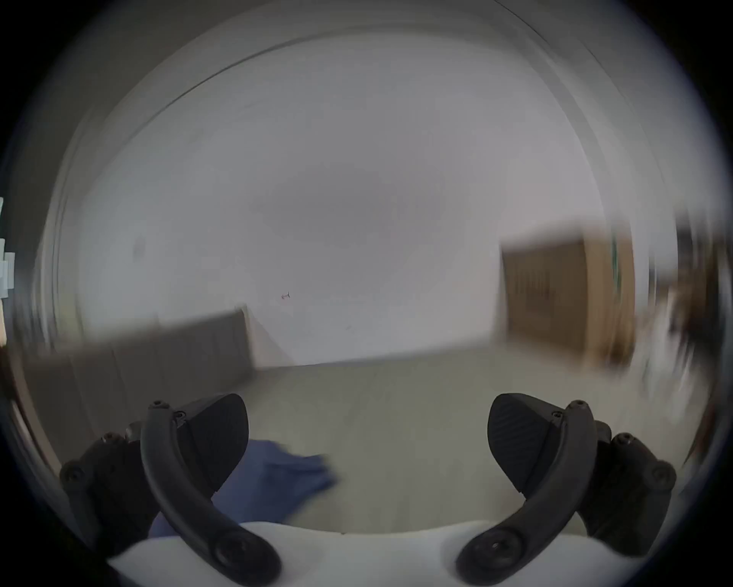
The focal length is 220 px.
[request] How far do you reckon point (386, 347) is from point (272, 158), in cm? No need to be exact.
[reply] 129 cm
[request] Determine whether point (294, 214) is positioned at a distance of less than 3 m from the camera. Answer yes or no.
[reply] Yes
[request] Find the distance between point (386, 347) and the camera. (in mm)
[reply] 1143 mm
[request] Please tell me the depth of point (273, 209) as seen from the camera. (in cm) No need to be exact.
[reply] 109 cm
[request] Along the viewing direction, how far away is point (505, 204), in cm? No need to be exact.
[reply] 107 cm
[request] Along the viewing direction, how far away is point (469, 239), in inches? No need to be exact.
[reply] 43 in
